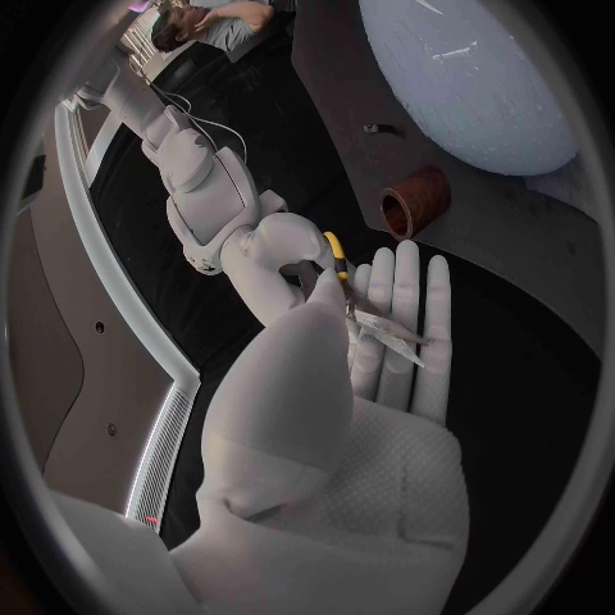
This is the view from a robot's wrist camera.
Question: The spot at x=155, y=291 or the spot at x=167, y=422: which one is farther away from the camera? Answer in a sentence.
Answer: My answer is the spot at x=155, y=291.

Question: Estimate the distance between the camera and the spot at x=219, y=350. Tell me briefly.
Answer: Estimated at 134.9 cm.

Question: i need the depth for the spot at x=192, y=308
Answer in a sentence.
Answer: It's about 117.8 cm away.

